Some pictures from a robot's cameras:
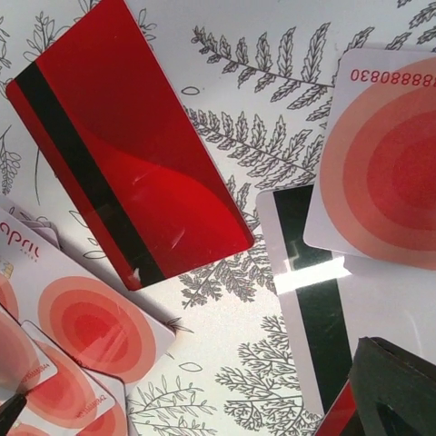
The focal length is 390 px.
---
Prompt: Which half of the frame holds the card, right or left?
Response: right

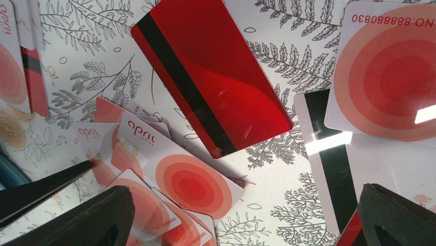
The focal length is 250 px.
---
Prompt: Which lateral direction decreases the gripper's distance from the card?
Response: right

